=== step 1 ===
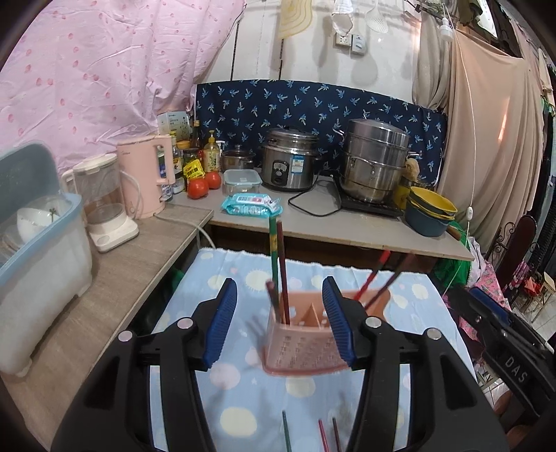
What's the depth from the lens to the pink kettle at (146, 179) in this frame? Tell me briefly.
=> 53.7 cm.
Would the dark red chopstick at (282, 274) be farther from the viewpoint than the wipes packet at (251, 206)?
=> Nope
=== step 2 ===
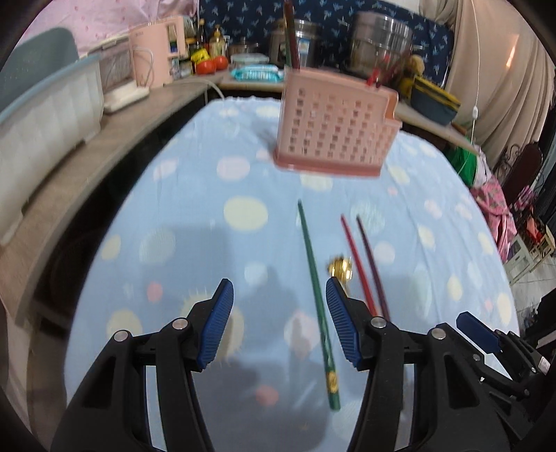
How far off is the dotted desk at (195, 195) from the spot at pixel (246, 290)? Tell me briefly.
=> I get 14.5 cm.
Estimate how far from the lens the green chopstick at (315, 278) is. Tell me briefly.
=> It's roughly 21.1 cm from the lens.
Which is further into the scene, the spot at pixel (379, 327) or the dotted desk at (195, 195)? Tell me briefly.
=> The dotted desk at (195, 195) lies farther out.
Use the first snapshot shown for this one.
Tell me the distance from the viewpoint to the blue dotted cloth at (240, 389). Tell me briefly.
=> Estimated at 25.8 cm.
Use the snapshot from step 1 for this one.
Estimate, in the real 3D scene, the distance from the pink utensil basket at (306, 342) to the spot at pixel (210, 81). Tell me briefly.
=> I'd say 137.9 cm.
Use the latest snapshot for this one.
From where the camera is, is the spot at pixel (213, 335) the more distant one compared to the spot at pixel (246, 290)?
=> Nope
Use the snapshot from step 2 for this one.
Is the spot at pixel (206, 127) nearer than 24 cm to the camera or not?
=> Nope
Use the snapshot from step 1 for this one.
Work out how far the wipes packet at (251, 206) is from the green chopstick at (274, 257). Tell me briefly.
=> About 47.3 cm.
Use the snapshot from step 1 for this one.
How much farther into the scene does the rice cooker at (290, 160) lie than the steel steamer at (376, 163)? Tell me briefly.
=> My estimate is 12.4 cm.
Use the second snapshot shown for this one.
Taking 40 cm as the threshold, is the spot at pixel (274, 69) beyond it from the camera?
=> Yep
